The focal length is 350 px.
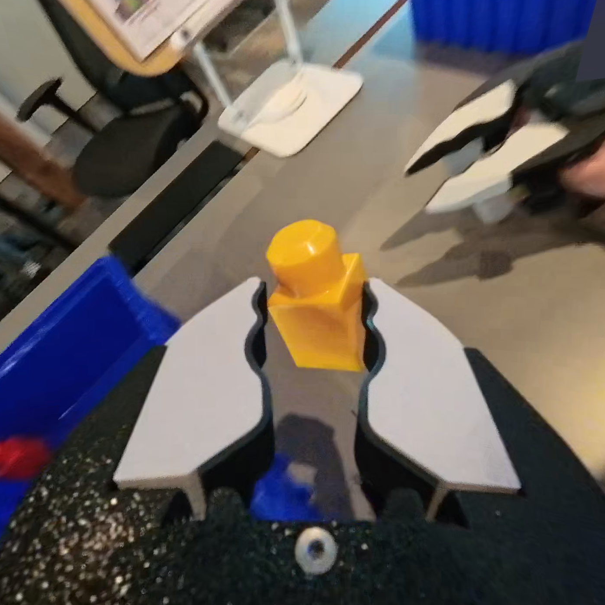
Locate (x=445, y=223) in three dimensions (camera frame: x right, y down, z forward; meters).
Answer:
(0.148, -0.081, 0.357)

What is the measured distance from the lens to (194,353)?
0.091m

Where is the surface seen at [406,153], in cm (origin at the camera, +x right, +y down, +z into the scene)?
(12.7, -18.0, 42.2)

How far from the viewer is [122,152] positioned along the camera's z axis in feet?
4.548

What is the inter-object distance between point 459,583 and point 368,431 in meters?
0.028

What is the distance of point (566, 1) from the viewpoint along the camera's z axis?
34.6cm

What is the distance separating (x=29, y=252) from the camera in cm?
233.3

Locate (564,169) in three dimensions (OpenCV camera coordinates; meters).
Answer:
(0.184, -0.094, 0.242)

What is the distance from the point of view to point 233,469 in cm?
6.8

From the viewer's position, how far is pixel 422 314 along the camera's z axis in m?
0.105

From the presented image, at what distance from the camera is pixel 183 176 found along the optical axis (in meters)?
0.592

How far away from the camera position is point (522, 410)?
0.244ft

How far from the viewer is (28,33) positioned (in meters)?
2.810
